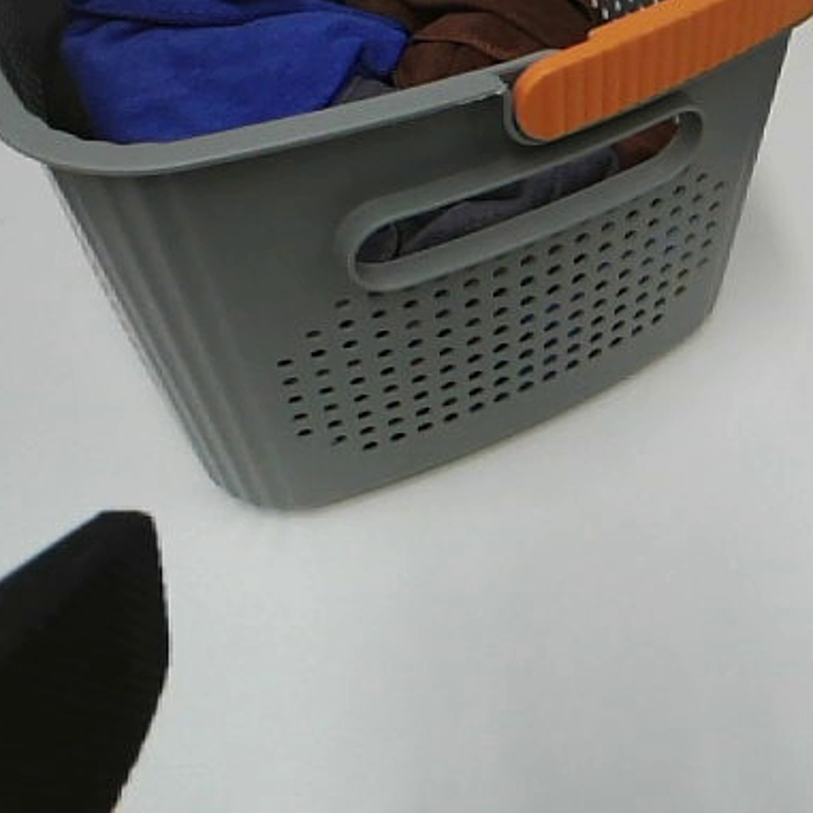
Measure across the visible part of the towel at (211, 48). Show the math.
True size ~ 12.9 cm
Edge pixels: (77, 79), (370, 13)
Size in the image = sqrt((370 - 77)**2 + (79 - 13)**2) = 300 px
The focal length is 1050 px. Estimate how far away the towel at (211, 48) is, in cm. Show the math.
Distance = focal length * true size / size in the image = 1050 * 12.9 / 300 = 45.1 cm
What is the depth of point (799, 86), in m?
0.57
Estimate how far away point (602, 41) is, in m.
0.28
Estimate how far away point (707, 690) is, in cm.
35.8
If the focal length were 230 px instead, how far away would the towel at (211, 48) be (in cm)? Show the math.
Distance = focal length * true size / size in the image = 230 * 12.9 / 300 = 9.9 cm
